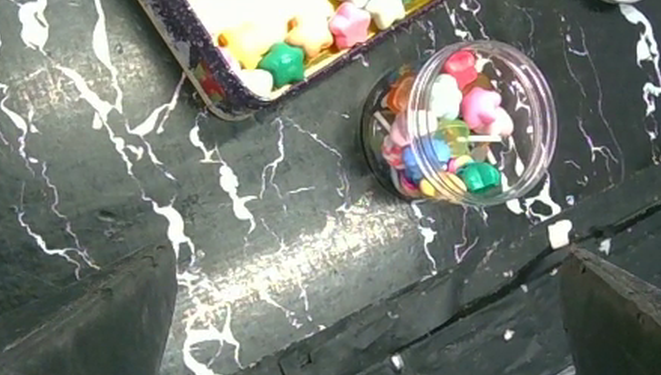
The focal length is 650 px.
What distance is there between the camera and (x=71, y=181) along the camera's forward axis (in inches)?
11.86

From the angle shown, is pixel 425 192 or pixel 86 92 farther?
pixel 425 192

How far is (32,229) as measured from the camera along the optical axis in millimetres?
295

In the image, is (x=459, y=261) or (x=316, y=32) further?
(x=459, y=261)

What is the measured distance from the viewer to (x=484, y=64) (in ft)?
1.140

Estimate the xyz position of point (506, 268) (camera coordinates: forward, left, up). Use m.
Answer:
(0.398, -0.110, -0.050)

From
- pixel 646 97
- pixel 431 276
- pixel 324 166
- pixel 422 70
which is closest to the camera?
pixel 422 70

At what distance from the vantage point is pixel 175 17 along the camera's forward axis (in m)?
0.287

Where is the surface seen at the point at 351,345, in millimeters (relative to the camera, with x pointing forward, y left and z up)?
(358, -12, -87)

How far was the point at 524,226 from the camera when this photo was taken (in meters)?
0.401

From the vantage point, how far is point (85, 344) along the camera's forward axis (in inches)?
4.21

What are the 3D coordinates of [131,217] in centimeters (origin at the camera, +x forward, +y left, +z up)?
(31.1, 9.2, -1.4)

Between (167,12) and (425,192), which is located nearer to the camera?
(167,12)

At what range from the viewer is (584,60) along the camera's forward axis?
42.2cm

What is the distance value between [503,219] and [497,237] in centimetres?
1.2

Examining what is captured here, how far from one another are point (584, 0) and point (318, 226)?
24.3 cm

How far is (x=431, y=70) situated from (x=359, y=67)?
0.054 meters

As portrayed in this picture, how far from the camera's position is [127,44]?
312 millimetres

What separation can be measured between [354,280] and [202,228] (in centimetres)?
8.7

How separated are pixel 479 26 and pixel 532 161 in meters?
0.098

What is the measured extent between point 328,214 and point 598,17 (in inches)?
9.37

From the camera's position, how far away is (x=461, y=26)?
38.5 cm

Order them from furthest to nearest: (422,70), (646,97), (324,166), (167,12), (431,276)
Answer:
(646,97), (431,276), (324,166), (422,70), (167,12)
